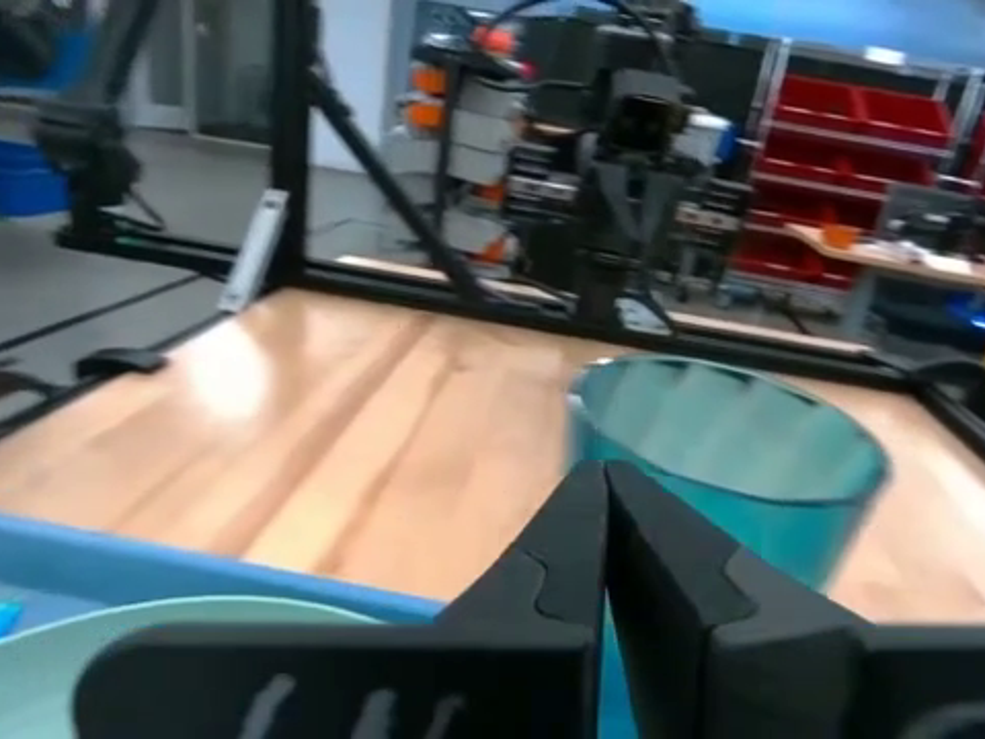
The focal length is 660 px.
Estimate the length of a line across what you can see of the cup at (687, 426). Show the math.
Actual size ~ 8.6 cm
Endpoints: (585, 372), (861, 518)
Apparent size = sqrt((861 - 585)**2 + (518 - 372)**2) = 312 px
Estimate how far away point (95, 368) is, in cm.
48.7
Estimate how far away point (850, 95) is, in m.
3.587
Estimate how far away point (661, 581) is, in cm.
7.1
